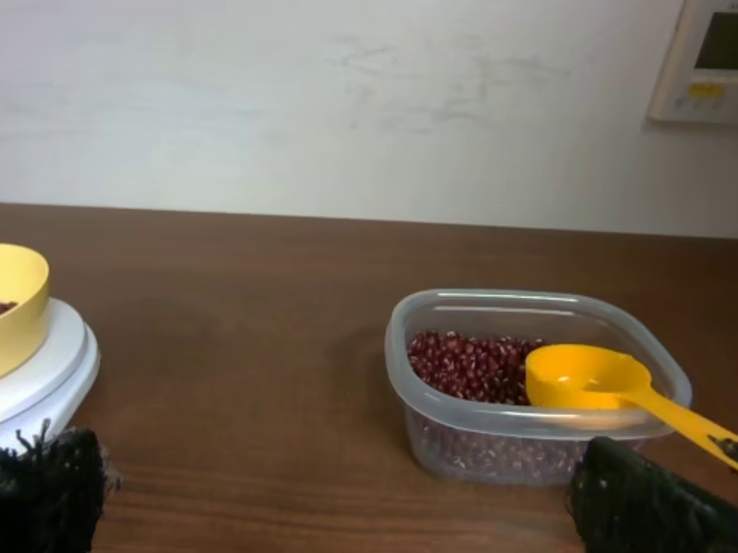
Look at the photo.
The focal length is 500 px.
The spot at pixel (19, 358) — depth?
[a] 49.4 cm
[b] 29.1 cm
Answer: [b] 29.1 cm
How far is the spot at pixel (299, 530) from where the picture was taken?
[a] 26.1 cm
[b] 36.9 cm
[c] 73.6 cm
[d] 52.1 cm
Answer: [a] 26.1 cm
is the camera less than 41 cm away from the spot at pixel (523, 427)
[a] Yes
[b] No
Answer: [a] Yes
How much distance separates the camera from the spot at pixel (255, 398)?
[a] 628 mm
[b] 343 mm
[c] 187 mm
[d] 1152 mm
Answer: [b] 343 mm
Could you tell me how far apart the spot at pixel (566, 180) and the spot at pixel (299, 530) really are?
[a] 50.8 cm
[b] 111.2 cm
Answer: [a] 50.8 cm
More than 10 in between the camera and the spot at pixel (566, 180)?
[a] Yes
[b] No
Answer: [a] Yes
